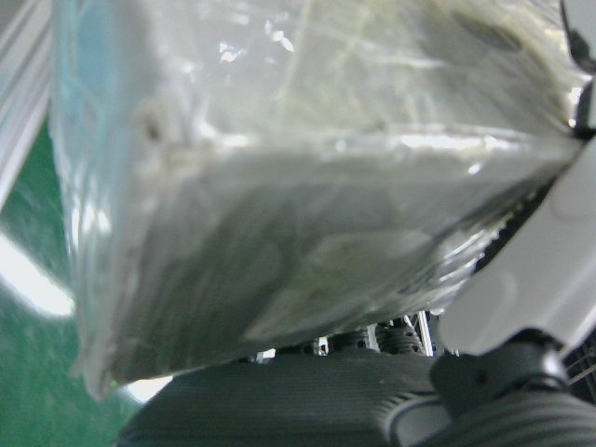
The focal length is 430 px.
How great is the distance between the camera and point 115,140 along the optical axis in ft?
0.234

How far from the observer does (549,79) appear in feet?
0.325

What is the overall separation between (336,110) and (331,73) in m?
0.011

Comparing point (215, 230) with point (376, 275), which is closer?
point (215, 230)

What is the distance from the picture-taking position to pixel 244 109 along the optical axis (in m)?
0.070

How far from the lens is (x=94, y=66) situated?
80 mm

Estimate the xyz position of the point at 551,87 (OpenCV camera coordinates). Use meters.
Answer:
(0.057, -0.032, 0.098)

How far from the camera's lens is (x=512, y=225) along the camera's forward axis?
86mm

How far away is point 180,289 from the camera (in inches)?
3.44

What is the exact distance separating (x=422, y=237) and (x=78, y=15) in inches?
3.35

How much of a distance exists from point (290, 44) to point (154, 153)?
1.40 inches

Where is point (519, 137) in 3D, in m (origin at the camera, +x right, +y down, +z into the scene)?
(0.043, -0.017, 0.083)

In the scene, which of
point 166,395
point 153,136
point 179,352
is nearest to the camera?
point 153,136

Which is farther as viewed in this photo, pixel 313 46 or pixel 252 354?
pixel 252 354

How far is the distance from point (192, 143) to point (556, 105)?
79 mm

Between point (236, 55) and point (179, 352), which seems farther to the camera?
point (179, 352)

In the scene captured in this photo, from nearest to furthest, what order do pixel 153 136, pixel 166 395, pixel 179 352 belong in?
pixel 153 136, pixel 166 395, pixel 179 352

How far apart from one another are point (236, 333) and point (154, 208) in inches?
2.05

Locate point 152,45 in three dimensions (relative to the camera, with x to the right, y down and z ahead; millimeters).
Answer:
(-24, -30, 71)

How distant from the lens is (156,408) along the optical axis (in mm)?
83

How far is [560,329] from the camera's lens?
0.069m

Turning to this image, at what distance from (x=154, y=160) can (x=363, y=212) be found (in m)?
0.039

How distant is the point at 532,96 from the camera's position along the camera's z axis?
9.4 cm
